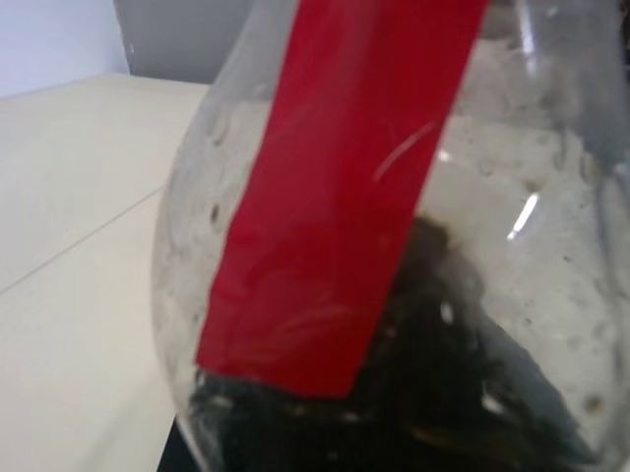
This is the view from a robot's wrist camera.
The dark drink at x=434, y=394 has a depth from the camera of 0.073 m.
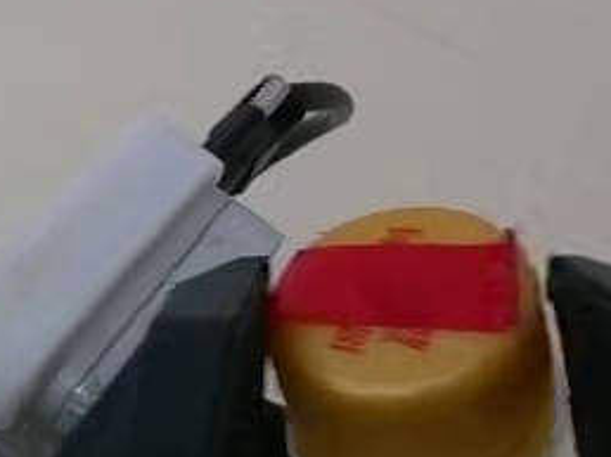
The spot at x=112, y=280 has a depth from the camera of 0.125 m.
